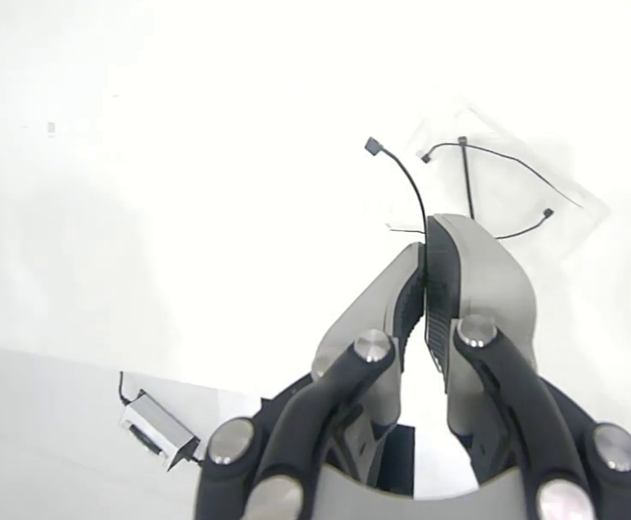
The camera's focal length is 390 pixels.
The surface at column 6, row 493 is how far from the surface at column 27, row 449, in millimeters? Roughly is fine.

394

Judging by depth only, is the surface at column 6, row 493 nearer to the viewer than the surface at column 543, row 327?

No

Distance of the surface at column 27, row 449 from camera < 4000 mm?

Yes

